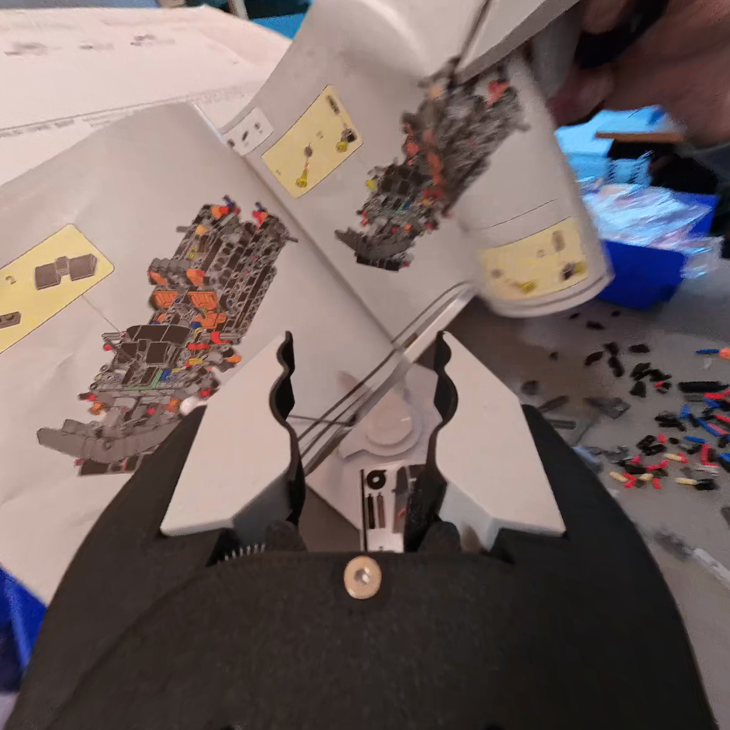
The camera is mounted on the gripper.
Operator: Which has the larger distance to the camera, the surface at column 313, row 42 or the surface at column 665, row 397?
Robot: Farther: the surface at column 665, row 397
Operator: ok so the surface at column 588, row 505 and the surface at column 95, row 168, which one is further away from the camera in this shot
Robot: the surface at column 95, row 168
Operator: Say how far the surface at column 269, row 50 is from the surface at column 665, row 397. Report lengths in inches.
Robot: Best guess: 22.6 inches.
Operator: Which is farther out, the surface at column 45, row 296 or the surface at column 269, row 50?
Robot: The surface at column 269, row 50, I'd say.
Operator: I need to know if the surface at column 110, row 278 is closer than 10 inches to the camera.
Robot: Yes
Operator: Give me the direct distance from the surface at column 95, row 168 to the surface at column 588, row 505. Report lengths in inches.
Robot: I'd say 9.5 inches.
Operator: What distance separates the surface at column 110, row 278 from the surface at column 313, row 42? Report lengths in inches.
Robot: Somewhere around 6.7 inches.
